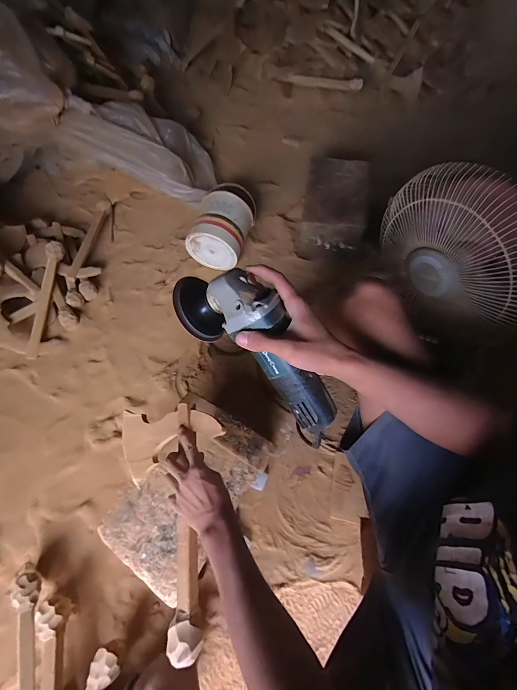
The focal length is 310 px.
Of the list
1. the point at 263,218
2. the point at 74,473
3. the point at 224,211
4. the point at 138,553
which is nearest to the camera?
the point at 138,553

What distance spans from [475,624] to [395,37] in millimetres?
1853

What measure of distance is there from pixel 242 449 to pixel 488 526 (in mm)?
436

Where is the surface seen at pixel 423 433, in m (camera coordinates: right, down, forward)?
(0.221, 0.119, 0.416)

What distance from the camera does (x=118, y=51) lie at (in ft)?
4.603

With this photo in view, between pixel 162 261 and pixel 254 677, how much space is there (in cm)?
108.4

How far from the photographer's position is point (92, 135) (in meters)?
1.016

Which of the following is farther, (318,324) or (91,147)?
(91,147)

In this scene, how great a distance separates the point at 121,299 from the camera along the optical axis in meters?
1.049

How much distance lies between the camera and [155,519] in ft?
1.978

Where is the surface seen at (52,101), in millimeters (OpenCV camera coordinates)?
(-610, -720, 920)

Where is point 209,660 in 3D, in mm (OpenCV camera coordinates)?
(-98, 627, 618)

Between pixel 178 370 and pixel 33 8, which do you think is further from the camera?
pixel 33 8

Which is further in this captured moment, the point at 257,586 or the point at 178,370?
the point at 178,370

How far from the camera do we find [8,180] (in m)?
1.186

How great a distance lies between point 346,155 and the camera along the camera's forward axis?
1707mm

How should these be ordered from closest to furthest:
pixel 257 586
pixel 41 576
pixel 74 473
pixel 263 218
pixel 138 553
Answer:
pixel 257 586
pixel 138 553
pixel 41 576
pixel 74 473
pixel 263 218

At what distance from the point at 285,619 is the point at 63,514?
25.58 inches

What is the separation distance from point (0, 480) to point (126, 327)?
1.662 feet

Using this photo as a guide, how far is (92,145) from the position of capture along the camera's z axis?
1.040 metres

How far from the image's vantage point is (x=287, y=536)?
0.708m

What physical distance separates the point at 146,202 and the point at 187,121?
412mm

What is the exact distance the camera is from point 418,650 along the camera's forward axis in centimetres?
34.8
